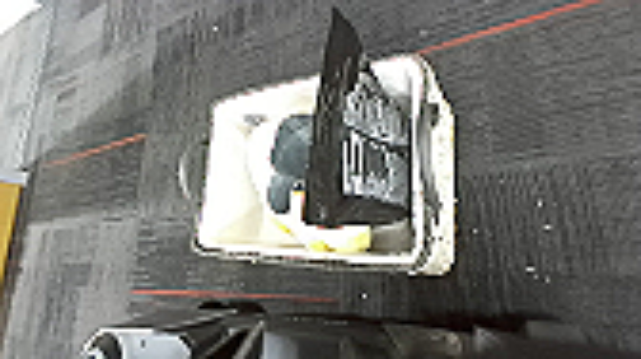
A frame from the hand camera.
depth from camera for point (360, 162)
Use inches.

16.3 inches

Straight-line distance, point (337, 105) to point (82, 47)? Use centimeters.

145.1 centimeters

